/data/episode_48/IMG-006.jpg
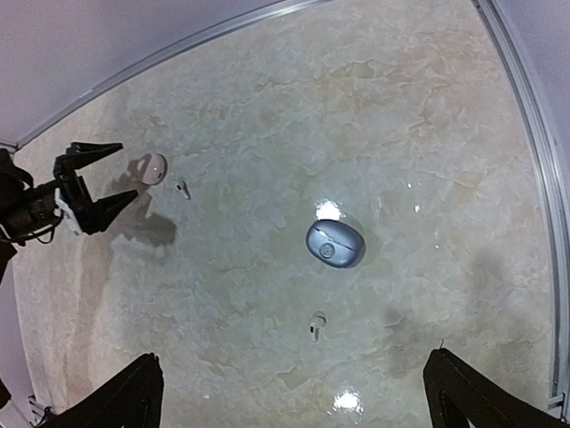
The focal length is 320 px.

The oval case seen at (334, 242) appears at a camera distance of 0.341m.
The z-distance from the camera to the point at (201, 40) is 0.470m.
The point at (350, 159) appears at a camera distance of 0.369m.
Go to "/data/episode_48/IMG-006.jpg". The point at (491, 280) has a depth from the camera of 0.303m.
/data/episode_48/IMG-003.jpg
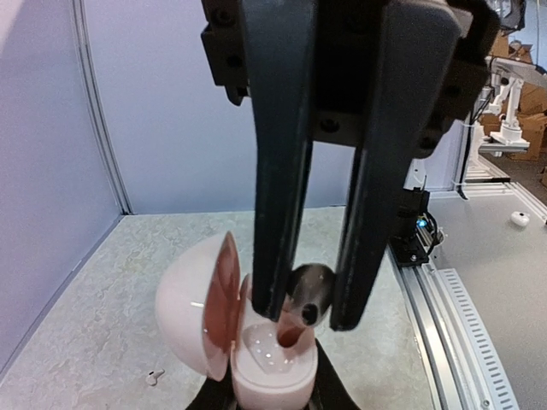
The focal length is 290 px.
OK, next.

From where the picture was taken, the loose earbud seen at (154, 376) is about 0.358m away.
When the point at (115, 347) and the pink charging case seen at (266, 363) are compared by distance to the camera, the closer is the pink charging case seen at (266, 363).
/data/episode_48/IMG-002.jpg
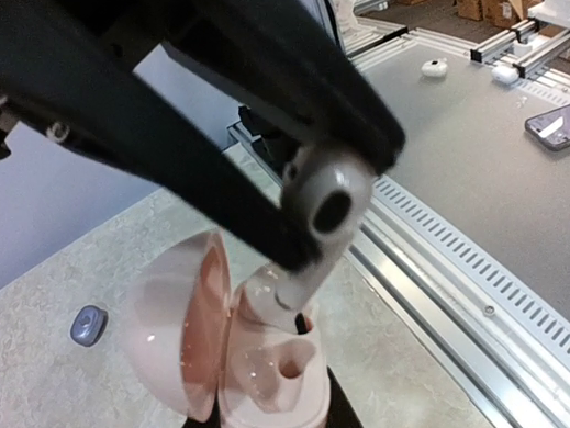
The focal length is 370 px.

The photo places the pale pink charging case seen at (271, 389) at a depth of 0.063m.
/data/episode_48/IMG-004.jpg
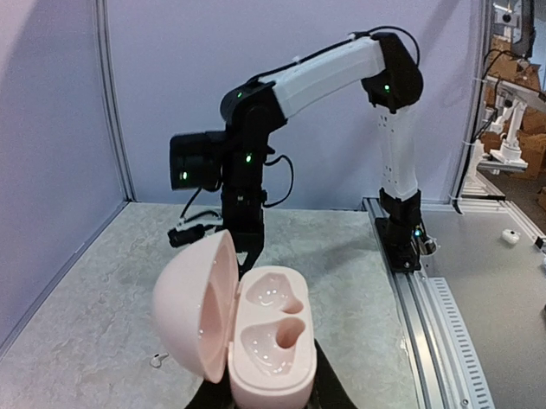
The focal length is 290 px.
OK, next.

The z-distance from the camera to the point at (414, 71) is 0.382m.
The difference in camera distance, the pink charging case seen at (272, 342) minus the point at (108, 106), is -0.670m.
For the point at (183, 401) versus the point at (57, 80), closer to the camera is the point at (183, 401).
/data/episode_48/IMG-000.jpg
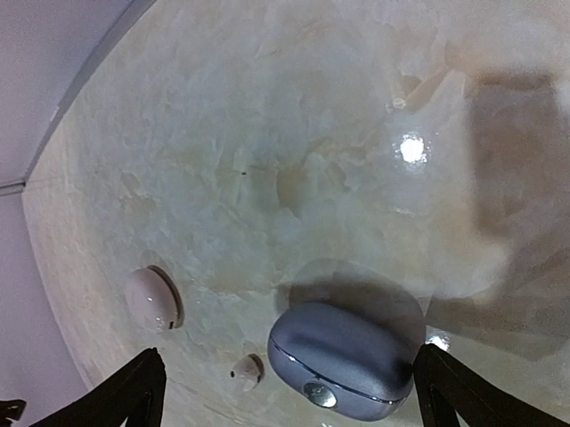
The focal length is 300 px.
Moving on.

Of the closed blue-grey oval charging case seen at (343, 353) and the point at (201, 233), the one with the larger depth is the point at (201, 233).
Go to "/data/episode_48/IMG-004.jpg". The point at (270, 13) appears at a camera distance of 0.607m.
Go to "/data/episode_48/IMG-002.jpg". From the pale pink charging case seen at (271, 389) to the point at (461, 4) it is 3.563m.
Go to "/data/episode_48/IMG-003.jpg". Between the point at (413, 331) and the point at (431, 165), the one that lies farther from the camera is the point at (431, 165).
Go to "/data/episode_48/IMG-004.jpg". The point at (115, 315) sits 0.465m from the camera.
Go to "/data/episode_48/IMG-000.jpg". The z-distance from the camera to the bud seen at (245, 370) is 0.160m.
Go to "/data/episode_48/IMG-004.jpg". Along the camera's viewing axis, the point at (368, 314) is 0.478m out.
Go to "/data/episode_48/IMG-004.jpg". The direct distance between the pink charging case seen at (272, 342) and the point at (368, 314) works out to 0.471m.
